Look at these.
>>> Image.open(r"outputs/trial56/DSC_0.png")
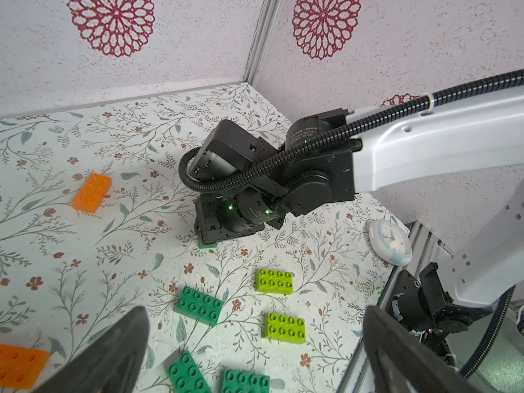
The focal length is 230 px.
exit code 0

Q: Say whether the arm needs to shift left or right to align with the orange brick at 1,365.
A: left
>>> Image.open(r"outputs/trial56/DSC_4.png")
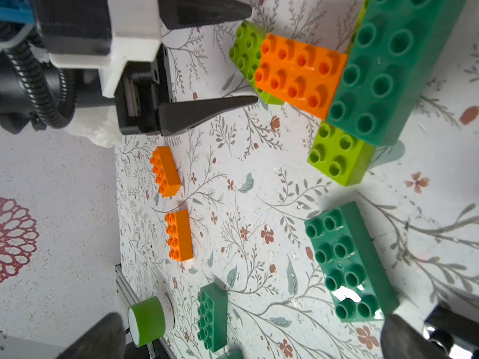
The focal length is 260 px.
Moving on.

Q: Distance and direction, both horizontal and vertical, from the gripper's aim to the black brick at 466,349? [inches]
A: right by 3.8 in and down by 1.2 in
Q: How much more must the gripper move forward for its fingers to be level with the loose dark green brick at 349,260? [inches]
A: approx. 2.4 in
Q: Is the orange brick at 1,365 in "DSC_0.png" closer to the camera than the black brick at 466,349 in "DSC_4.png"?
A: no
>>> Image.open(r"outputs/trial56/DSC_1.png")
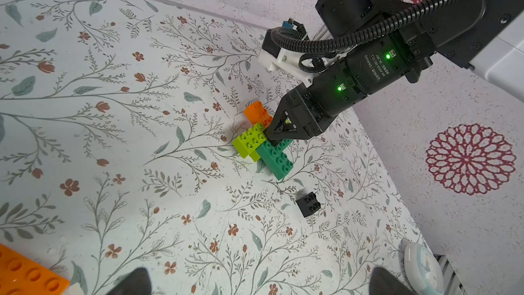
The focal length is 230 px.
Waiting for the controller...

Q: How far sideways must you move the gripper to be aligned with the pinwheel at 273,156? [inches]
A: right by 0.6 in
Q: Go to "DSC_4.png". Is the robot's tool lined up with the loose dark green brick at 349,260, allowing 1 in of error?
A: no
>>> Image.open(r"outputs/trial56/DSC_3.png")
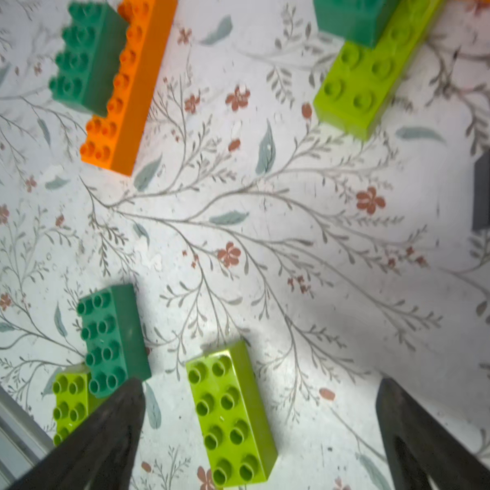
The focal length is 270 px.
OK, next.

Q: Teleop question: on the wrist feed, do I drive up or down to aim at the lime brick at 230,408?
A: down
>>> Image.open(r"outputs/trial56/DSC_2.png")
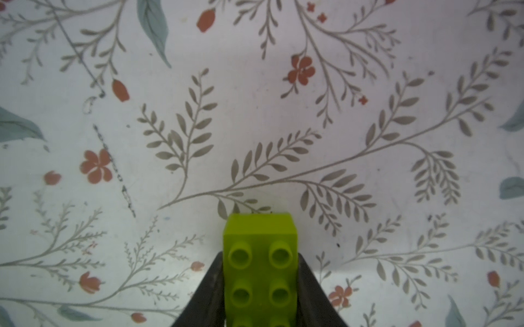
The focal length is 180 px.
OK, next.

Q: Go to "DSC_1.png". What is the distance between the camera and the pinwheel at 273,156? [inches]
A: approx. 15.2 in
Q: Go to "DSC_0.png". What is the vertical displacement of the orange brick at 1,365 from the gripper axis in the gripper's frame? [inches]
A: down by 6.8 in
